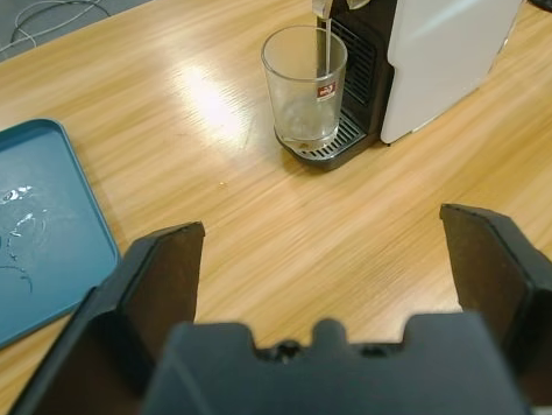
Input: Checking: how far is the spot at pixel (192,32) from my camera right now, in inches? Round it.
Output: The spot at pixel (192,32) lies at roughly 20 inches from the camera.
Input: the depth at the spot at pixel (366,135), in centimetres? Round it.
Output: The spot at pixel (366,135) lies at roughly 37 centimetres from the camera.
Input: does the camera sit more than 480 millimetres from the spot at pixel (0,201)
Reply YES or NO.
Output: NO
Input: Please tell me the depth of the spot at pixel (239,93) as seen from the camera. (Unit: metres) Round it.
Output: The camera sees the spot at pixel (239,93) at a depth of 0.45 metres.
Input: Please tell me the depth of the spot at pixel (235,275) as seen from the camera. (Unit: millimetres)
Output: Measured from the camera, the spot at pixel (235,275) is 315 millimetres away.
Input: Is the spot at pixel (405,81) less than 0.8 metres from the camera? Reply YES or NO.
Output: YES
